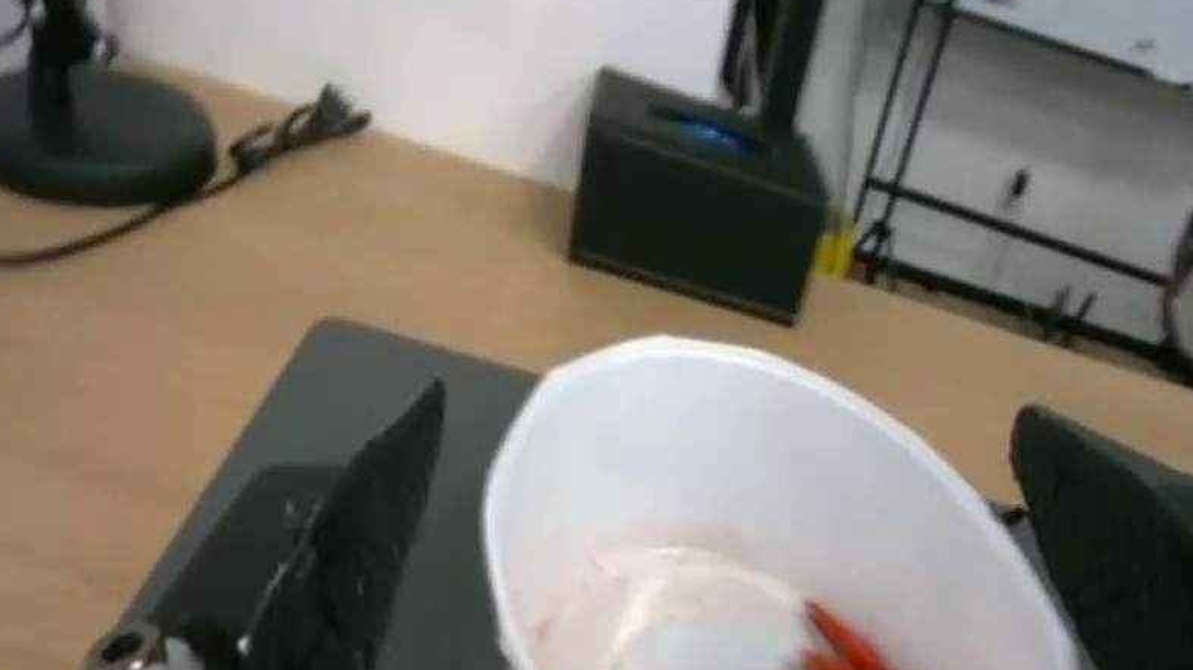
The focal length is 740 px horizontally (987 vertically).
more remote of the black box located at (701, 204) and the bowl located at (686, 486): the black box
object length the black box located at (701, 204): 7.7 in
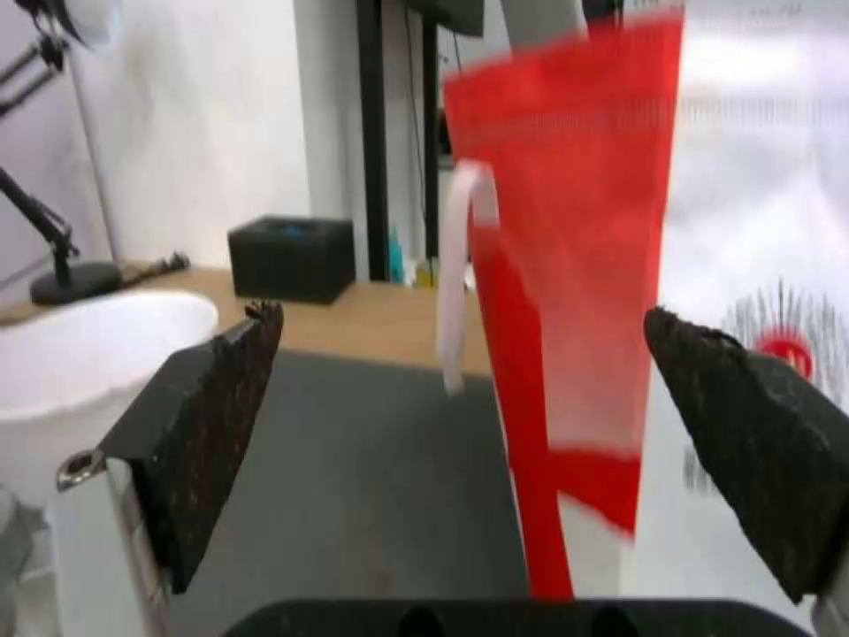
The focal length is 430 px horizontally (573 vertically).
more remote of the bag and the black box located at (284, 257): the black box
